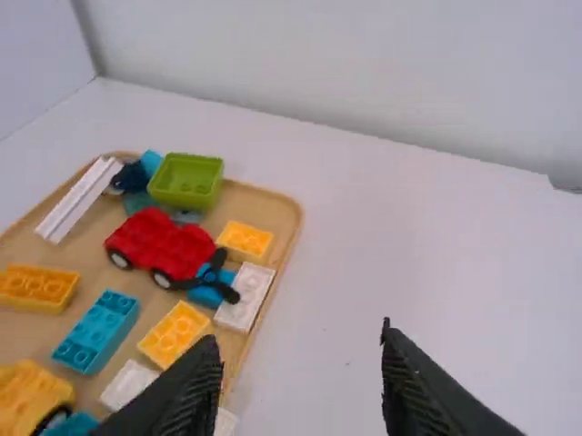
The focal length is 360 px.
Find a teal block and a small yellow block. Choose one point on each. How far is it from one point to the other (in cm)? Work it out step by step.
Teal block: pixel (96, 331), depth ≈ 27.1 cm
Small yellow block: pixel (244, 240), depth ≈ 34.3 cm
Gap across the image ≈ 12.3 cm
Depth gap = 34.3 - 27.1 = 7.2 cm
Distance = √(gap across the image² + depth gap²) = √(12.3² + 7.2²) = 14.3 cm
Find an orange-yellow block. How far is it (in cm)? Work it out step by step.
Location: (39, 287)
Edges: (34, 312), (41, 267)
Size in pixels = √((41 - 34)² + (312 - 267)²) = 46 px
Real size ≈ 3.8 cm
Depth = focal length × real size / size in pixels = 360 × 3.8 / 46 = 29.7 cm
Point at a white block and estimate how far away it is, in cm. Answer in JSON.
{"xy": [244, 296], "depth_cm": 31.3}
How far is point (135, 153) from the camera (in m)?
0.46
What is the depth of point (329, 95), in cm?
53.2
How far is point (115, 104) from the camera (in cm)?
53.7
